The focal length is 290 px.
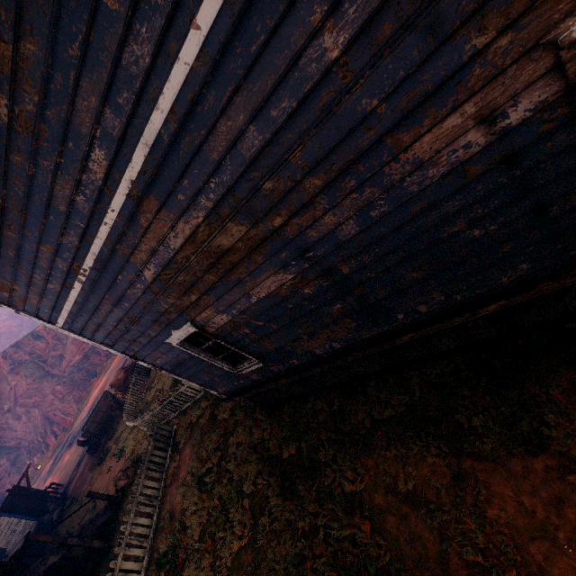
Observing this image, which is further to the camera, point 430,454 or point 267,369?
point 267,369

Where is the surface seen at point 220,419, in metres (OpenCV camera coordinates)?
(-2.18, 4.28, 9.36)

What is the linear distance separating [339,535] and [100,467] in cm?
1788

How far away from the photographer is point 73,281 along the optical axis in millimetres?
4438

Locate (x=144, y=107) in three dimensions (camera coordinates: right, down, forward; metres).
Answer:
(-1.21, -1.52, 2.43)

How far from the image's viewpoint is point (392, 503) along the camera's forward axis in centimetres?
445

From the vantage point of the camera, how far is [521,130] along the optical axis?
2213mm

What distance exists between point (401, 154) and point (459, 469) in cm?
420

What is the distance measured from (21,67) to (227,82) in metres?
1.70

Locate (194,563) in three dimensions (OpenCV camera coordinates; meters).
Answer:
(-2.15, 6.37, 6.65)

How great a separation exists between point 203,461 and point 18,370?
5445cm

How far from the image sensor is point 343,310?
4.14m

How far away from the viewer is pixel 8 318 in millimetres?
74312

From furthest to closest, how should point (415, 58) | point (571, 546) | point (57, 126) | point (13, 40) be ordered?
point (571, 546), point (57, 126), point (13, 40), point (415, 58)

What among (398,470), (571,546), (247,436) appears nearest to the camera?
(571,546)

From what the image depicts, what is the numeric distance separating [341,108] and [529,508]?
475cm

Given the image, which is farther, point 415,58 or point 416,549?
point 416,549

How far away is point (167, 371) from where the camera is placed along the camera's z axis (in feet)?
21.8

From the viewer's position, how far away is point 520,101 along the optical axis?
2076mm

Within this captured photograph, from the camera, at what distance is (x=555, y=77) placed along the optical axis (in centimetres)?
196

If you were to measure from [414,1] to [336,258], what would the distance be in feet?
7.16

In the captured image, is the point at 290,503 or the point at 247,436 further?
the point at 247,436

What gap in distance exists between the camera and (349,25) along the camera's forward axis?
1886 mm
